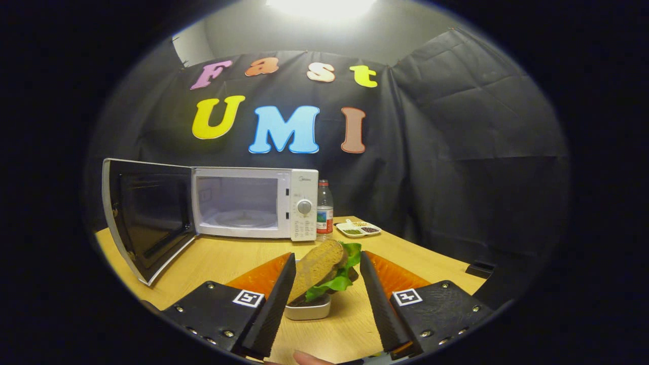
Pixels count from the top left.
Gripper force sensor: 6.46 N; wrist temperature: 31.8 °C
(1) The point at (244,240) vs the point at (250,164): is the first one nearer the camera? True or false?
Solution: True.
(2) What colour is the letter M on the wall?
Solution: The letter M is blue.
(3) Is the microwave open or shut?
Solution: Open
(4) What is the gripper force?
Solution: The gripper force is 6.46 N.
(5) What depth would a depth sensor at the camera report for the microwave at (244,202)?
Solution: From where the picture was taken, the microwave at (244,202) is about 51.5 centimeters away.
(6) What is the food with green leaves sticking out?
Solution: A sandwich or burger
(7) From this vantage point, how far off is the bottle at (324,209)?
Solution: The z-distance from the camera to the bottle at (324,209) is 50.8 centimeters.
